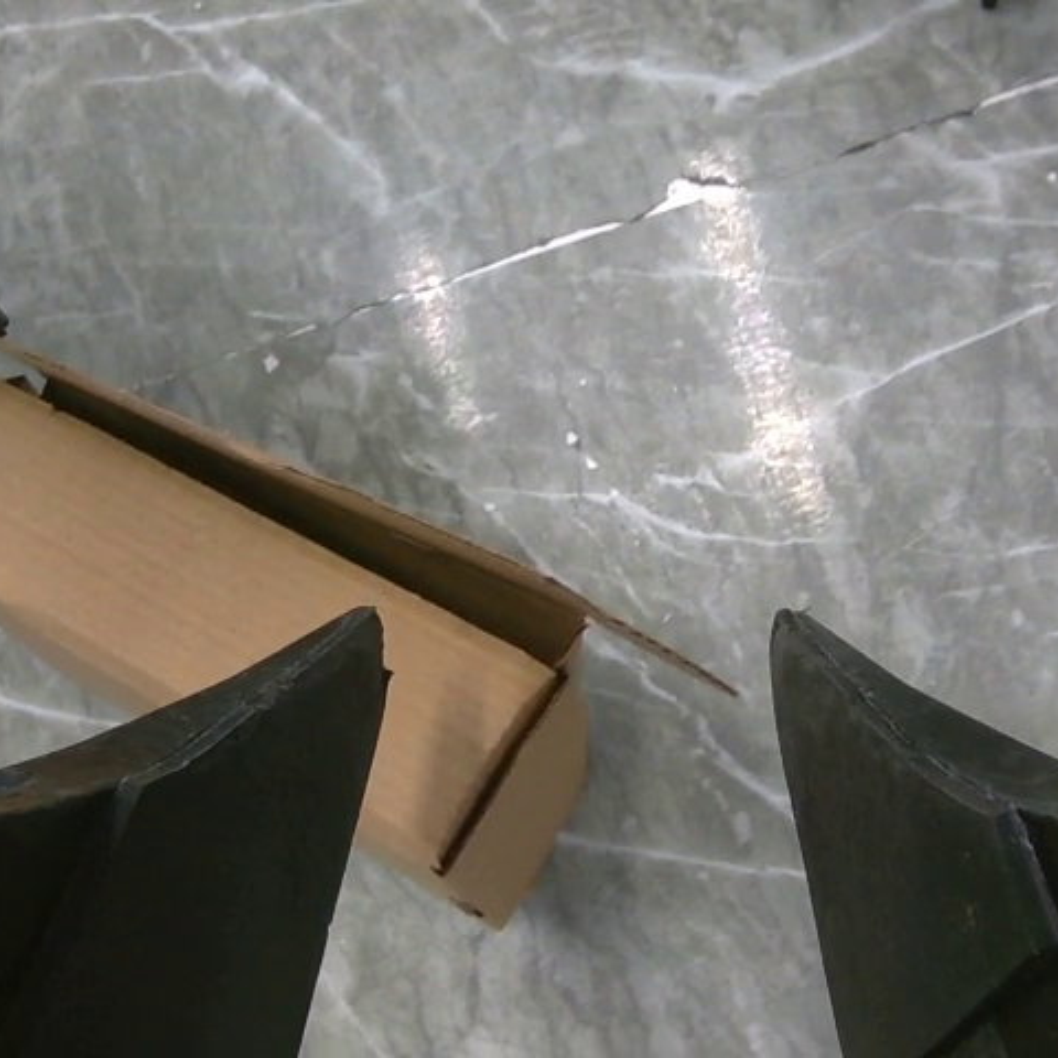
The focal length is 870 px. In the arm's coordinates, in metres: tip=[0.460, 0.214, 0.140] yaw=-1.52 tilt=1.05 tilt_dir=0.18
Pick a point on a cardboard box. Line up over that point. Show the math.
Cardboard box: at (139, 545)
Spot straight below the gripper: (680, 647)
Gap right in the image ~ -0.109 m
Gap up in the image ~ 0.021 m
Image right, in the arm's axes = (cos(yaw), sin(yaw)) = (cos(-1.52), sin(-1.52)) = (0.051, -0.999)
Image up, in the arm's axes = (-sin(yaw), cos(yaw)) = (0.999, 0.051)
Move = gap right * image right + gap up * image up = -0.109 * (0.051, -0.999) + 0.021 * (0.999, 0.051) = (0.015, 0.110) m
New position = tip + move = (0.460, 0.214) + (0.015, 0.110) = (0.475, 0.324) m
Distance to move = sqrt(0.015**2 + 0.110**2) = 0.111 m
Lined up before the move (within 0.02 m)? 0.111 >= 0.02, so no
